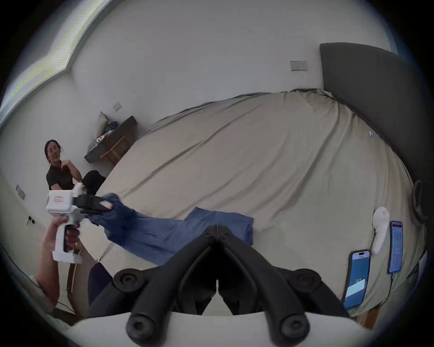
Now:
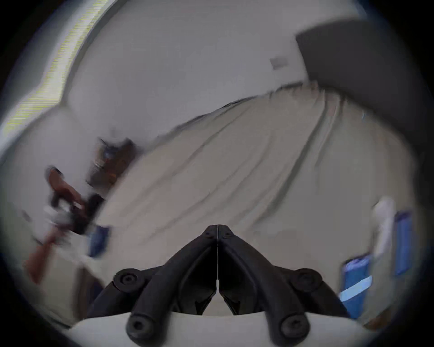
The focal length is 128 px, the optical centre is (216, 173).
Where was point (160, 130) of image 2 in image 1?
[166, 111]
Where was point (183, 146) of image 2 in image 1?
[193, 132]
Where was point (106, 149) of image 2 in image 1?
[107, 125]
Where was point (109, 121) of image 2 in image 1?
[114, 97]
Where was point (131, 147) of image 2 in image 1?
[135, 126]
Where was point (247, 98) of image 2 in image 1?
[260, 94]
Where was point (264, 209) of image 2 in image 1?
[279, 206]
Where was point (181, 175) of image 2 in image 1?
[192, 161]
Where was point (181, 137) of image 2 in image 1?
[189, 121]
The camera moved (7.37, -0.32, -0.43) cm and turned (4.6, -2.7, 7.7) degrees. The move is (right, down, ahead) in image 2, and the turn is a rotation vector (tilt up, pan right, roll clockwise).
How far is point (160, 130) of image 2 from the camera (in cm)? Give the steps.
Match in image 1: (166, 111)
Lens distortion: too large to triangulate
Depth by eye ≈ 141.8 cm
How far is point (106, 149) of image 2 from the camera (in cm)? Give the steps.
Match in image 1: (107, 125)
Lens distortion: too large to triangulate
Depth by eye ≈ 144.1 cm
